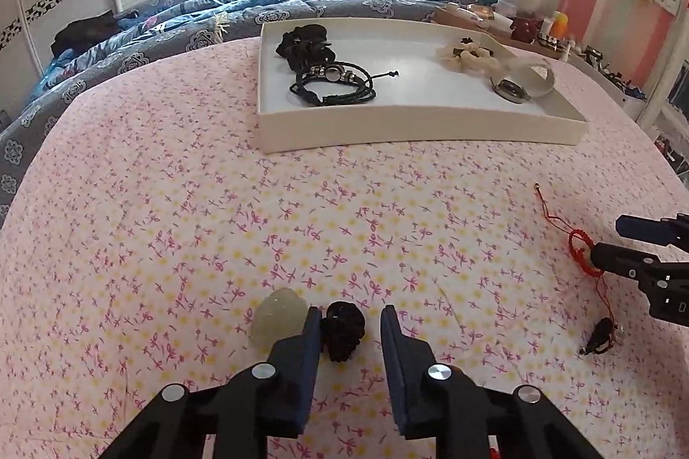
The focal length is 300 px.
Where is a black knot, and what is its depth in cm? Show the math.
Position in the image: (346, 329)
Edge pixels: (343, 301), (343, 362)
Apparent size = 362 - 301 = 61 px
Physical size ≈ 2.7 cm
Distance = focal length * physical size / apparent size = 300 * 2.7 / 61 = 13.3 cm
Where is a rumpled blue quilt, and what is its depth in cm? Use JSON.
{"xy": [204, 13], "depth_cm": 86.3}
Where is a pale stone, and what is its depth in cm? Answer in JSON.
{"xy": [279, 319], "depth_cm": 13.6}
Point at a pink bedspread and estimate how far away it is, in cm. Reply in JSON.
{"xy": [157, 225], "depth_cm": 16.1}
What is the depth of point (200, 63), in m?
0.291
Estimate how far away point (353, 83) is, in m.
0.255
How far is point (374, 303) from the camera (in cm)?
14.6
